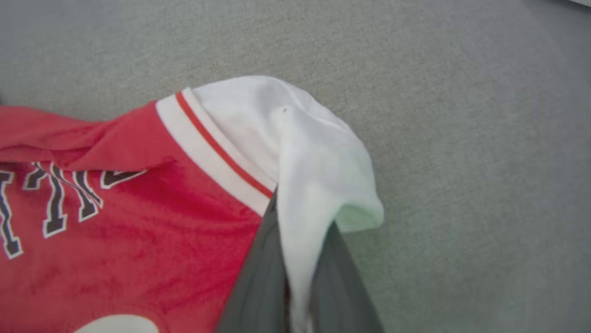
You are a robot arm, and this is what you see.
- sensor-to-spot at (402, 156) distance: 5.3 in
- depth reading for the spot at (243, 118): 4.3 in
- the spot at (504, 54) compared to the spot at (480, 287), nearer: the spot at (480, 287)
- camera distance the spot at (51, 167) minus the spot at (436, 299): 0.9 in
